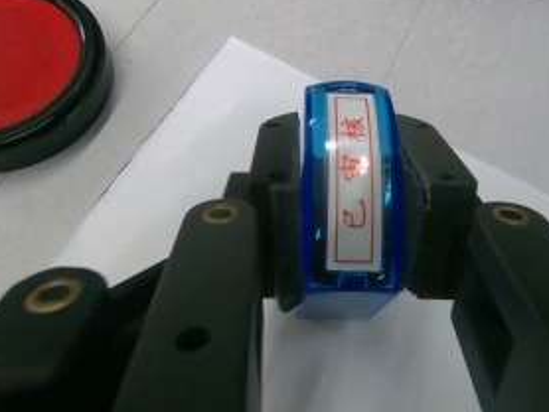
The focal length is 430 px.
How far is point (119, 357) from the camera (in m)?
0.06
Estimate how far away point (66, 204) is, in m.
0.13
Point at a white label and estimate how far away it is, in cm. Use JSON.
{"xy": [356, 207], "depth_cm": 9.4}
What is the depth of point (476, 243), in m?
0.08
